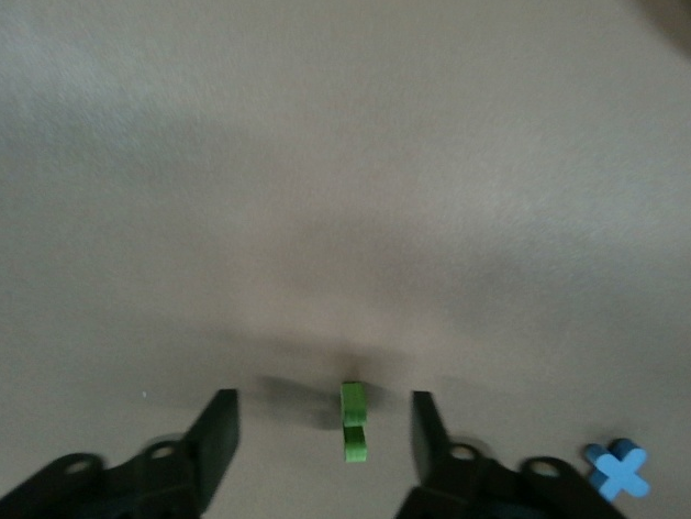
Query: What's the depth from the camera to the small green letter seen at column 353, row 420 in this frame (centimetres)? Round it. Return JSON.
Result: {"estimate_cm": 16}
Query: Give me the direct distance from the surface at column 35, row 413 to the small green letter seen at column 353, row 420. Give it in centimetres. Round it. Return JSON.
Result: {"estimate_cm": 13}
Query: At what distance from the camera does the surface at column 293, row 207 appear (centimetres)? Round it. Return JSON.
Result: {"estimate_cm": 16}
